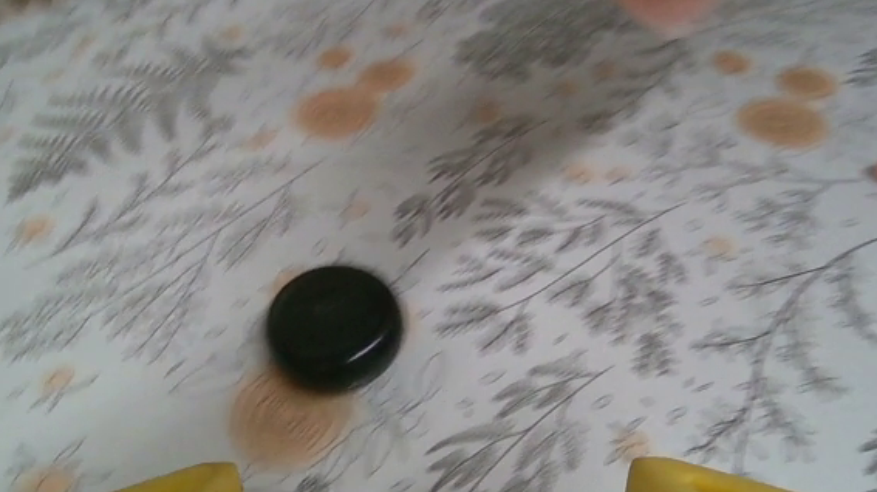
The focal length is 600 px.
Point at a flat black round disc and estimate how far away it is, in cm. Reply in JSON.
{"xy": [333, 330], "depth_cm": 20.0}
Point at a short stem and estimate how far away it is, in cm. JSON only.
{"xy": [503, 447], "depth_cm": 19.0}
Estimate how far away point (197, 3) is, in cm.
41.7
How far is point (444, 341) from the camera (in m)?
0.22
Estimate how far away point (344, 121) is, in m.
0.31
